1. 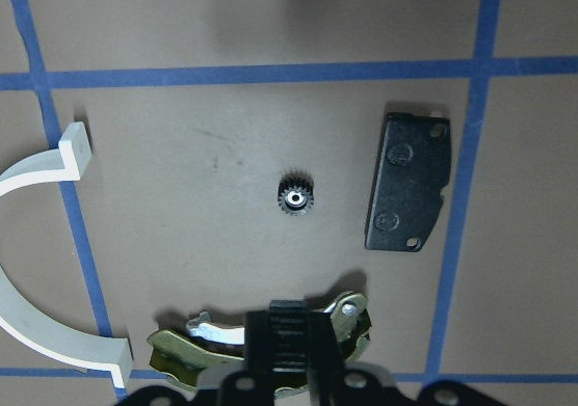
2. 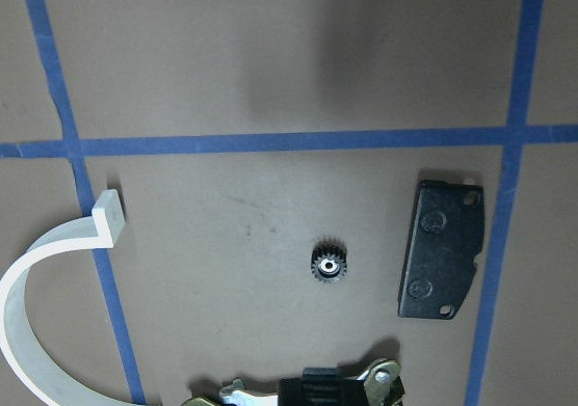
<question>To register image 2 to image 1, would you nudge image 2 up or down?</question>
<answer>up</answer>
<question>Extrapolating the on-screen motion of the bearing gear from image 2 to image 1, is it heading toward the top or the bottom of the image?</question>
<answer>the top</answer>
